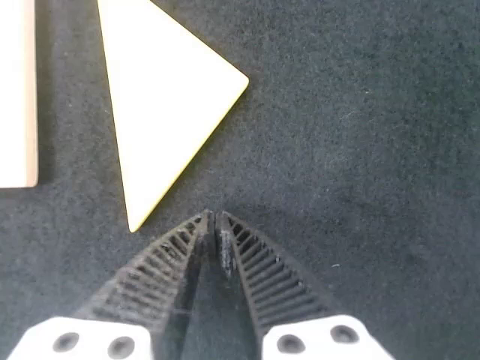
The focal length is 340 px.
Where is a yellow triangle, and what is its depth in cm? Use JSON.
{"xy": [157, 97], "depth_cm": 14.9}
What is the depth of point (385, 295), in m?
0.158
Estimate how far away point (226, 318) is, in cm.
15.3
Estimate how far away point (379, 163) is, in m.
0.156
